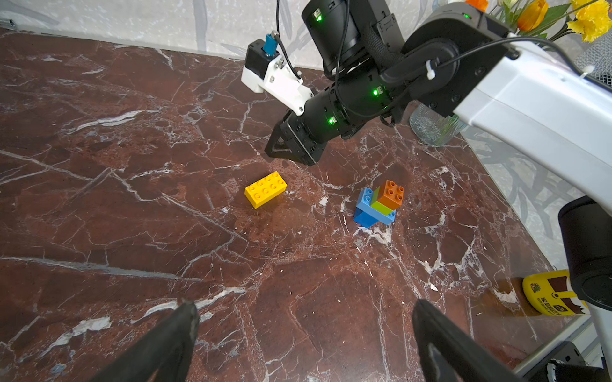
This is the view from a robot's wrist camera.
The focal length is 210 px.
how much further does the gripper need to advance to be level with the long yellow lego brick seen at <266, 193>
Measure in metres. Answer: 0.248 metres
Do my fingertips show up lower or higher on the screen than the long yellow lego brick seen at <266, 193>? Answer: lower
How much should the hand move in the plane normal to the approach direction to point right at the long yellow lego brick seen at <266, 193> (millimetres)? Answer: 63 millimetres to the left and 76 millimetres down
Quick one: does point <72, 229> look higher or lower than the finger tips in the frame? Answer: higher
